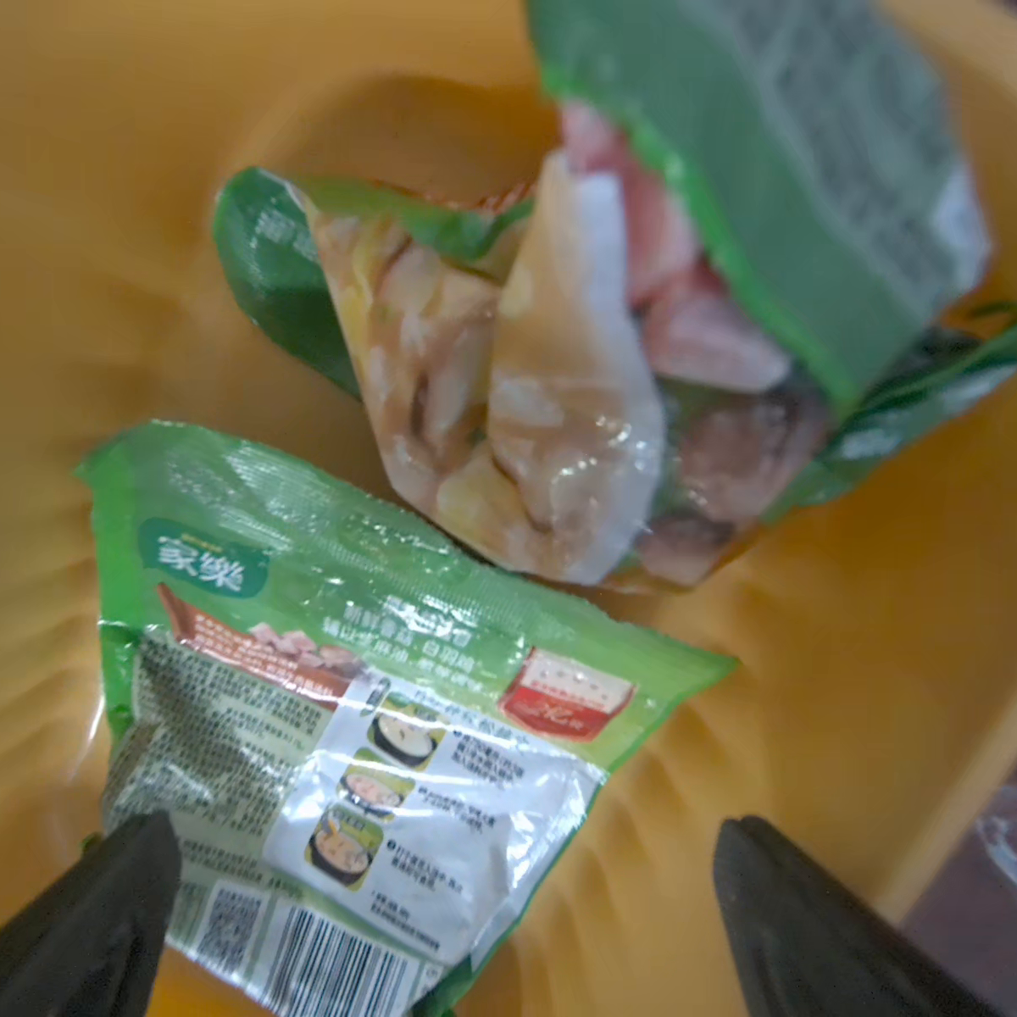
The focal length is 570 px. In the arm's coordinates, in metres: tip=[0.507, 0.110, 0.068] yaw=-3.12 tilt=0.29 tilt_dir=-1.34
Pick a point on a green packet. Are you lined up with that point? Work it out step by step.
Green packet: at (378, 714)
Spot straight below the gripper: (454, 730)
Error right in the image ≈ -0.017 m
Error up in the image ≈ 0.003 m
Image right, in the arm's axes = (cos(yaw), sin(yaw)) = (cos(-3.12), sin(-3.12)) = (-1.000, -0.022)
Image up, in the arm's axes = (-sin(yaw), cos(yaw)) = (0.022, -1.000)
Move = error right · image right + error up · image up = -0.017 · (-1.000, -0.022) + 0.003 · (0.022, -1.000) = (0.017, -0.003) m
New position = tip + move = (0.507, 0.110) + (0.017, -0.003) = (0.524, 0.107) m
Distance to move = √(0.017² + (-0.003)²) = 0.017 m
Lined up (within 0.02 m)? 0.017 < 0.02, so yes
